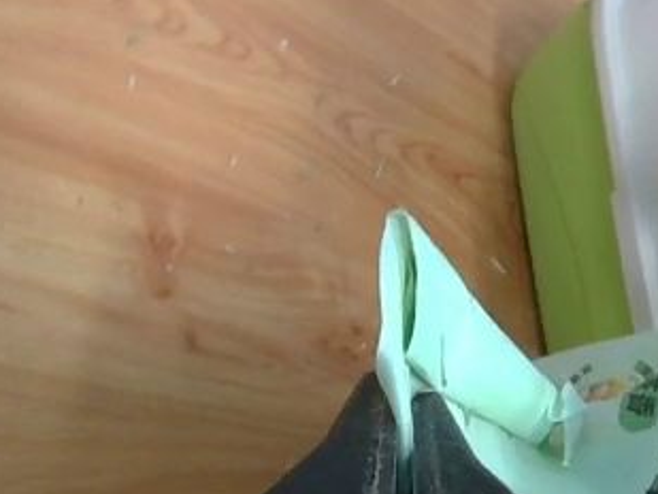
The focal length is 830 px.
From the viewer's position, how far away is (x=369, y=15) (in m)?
0.410

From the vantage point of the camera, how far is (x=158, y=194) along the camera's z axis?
1.029 ft

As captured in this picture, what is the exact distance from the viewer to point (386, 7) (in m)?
0.418

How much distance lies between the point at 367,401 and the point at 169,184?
0.674 ft

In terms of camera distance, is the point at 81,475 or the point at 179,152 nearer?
the point at 81,475

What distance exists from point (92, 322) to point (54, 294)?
15mm

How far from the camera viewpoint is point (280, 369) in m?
0.326

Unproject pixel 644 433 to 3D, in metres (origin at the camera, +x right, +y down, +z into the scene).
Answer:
(0.082, 0.048, 0.207)

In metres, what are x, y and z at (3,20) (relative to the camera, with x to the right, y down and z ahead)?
(-0.109, -0.076, 0.294)

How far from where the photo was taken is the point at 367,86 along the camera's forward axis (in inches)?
15.60

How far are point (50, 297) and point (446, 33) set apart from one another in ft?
0.847

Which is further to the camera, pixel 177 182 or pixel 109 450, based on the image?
pixel 177 182

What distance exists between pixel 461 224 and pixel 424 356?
27.7cm

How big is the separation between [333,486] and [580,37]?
0.352m

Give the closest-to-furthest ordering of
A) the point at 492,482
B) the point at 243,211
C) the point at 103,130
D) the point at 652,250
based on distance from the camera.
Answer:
the point at 492,482
the point at 103,130
the point at 243,211
the point at 652,250

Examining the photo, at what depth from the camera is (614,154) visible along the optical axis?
0.365m

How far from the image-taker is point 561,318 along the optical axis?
1.330 feet

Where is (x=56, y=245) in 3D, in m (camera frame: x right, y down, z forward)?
(-0.089, 0.000, 0.285)

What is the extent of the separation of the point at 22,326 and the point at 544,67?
0.929 ft

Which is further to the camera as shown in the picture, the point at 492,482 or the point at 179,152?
the point at 179,152

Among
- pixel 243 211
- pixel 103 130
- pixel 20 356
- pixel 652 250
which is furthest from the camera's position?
pixel 652 250

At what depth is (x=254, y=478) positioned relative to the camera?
0.307m

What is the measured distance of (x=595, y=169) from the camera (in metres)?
0.383
